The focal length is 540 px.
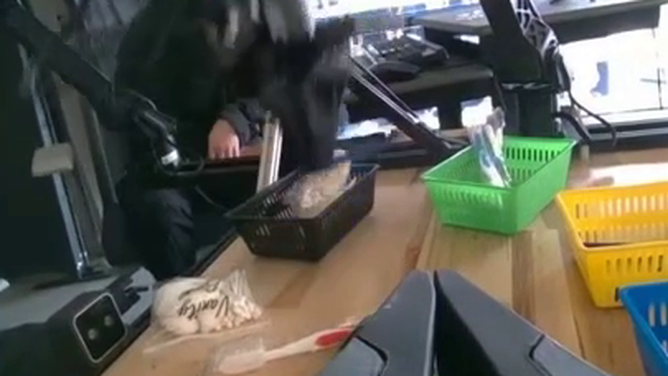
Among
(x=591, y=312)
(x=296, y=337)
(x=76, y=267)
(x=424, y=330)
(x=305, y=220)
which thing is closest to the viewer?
(x=424, y=330)

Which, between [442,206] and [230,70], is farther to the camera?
[442,206]

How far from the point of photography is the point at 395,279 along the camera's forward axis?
0.475 metres

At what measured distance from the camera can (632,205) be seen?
16.98 inches

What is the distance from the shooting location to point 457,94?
105.7cm

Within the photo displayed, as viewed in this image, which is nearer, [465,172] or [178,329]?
[178,329]

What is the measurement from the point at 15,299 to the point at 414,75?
234.9 centimetres

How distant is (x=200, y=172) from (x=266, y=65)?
53.0 cm

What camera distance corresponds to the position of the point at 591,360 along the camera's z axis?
1.069ft

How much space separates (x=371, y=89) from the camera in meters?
0.743

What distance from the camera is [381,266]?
504 mm

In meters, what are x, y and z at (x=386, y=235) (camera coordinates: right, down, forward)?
(0.057, 0.050, 0.564)

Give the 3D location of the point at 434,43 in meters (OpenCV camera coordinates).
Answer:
(0.234, -0.333, 1.223)

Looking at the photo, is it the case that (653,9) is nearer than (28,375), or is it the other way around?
(28,375)

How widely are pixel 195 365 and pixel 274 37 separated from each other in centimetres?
24.7

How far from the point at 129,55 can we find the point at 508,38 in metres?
1.251

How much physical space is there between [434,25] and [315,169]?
97.3 cm

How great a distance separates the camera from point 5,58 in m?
2.421

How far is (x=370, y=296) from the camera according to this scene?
45.6 cm

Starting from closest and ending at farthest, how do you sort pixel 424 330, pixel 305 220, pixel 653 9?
pixel 424 330 → pixel 305 220 → pixel 653 9

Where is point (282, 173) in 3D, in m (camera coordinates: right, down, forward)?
(-0.071, -0.020, 0.783)

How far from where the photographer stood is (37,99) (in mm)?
2425

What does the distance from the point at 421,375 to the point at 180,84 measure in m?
1.587
